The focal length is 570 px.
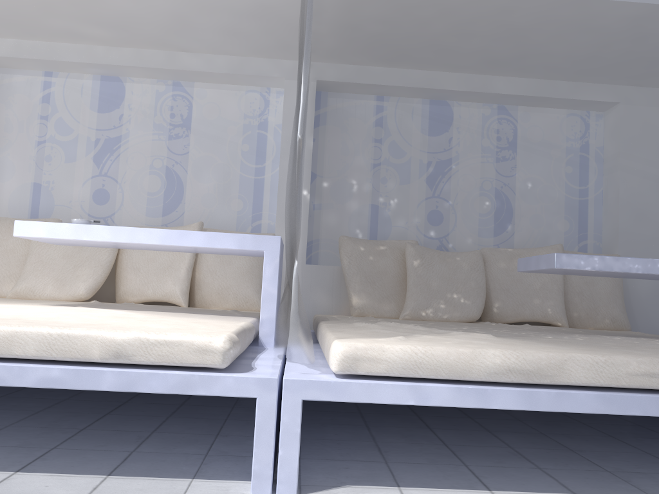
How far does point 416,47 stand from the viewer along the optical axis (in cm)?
337

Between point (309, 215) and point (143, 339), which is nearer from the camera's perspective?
point (143, 339)

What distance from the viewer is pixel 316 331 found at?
8.45ft

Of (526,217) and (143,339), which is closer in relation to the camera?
(143,339)

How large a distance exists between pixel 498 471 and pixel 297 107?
128 centimetres

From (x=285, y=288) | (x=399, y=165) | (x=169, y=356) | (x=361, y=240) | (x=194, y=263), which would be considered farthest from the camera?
(x=399, y=165)

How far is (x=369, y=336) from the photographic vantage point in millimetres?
1772

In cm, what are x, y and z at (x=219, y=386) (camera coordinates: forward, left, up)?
(149, 29, -36)

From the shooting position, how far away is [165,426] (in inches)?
83.9

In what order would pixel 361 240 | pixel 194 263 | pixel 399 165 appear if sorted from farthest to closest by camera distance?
pixel 399 165 → pixel 361 240 → pixel 194 263

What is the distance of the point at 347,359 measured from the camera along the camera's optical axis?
1519mm

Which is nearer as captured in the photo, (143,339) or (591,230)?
(143,339)

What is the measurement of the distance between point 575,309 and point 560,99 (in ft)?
4.54

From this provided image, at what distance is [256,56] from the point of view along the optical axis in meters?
3.63

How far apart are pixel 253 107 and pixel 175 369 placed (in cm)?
261

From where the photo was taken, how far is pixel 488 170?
12.7 feet

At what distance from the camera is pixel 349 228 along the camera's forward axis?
12.4 ft

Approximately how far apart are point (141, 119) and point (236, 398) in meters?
2.03

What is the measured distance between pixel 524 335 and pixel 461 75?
2.04m

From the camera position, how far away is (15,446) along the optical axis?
1776 mm

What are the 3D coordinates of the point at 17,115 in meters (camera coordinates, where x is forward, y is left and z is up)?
(3.73, 2.04, 0.86)

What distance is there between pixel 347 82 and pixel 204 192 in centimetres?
117

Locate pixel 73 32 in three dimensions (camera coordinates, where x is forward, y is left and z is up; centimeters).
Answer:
(342, 154, 129)
